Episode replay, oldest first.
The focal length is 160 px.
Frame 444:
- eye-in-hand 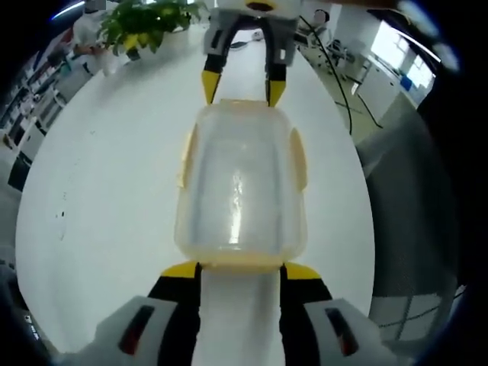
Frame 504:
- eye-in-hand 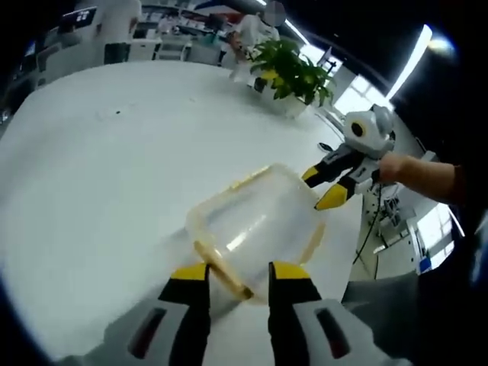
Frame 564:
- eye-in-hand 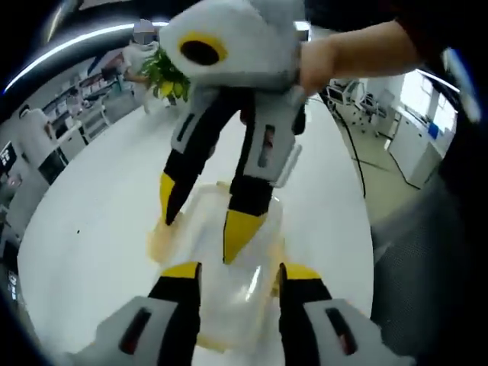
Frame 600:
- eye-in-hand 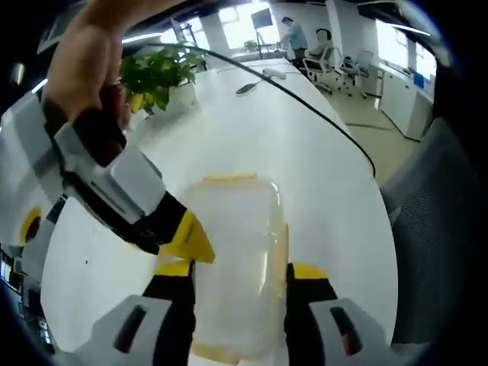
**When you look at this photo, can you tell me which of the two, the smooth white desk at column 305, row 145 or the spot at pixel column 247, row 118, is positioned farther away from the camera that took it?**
The spot at pixel column 247, row 118.

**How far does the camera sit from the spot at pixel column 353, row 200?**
Roughly 8.0 inches.

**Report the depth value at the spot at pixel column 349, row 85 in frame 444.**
Roughly 90.4 inches.

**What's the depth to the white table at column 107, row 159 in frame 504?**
Roughly 7.1 inches.

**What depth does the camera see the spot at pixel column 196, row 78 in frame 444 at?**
Roughly 13.2 inches.

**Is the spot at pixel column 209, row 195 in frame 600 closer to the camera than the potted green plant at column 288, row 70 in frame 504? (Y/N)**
Y.

